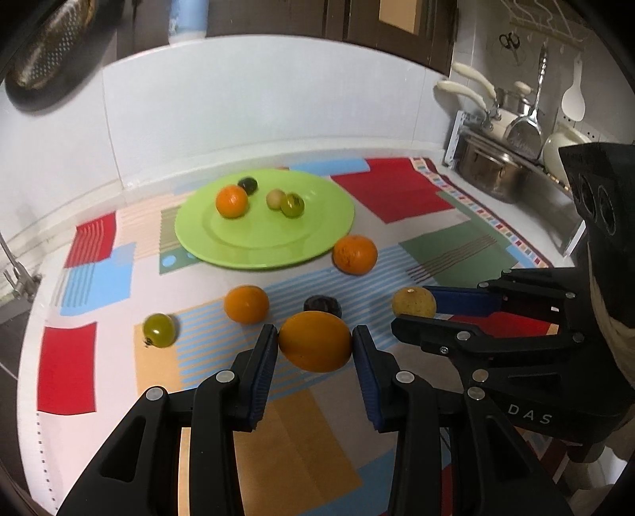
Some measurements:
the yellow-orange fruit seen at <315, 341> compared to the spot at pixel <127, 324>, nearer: The yellow-orange fruit seen at <315, 341>
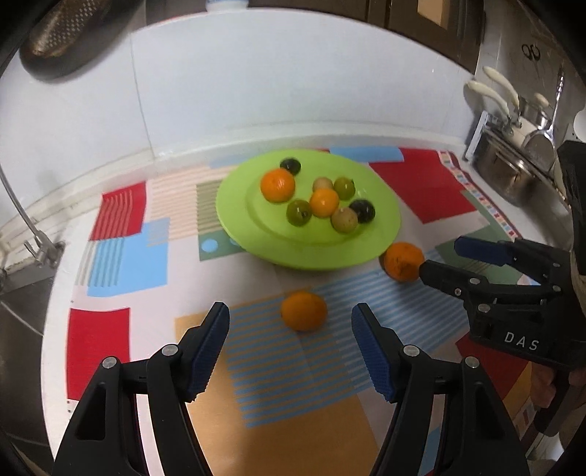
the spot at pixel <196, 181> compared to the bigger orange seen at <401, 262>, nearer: The bigger orange seen at <401, 262>
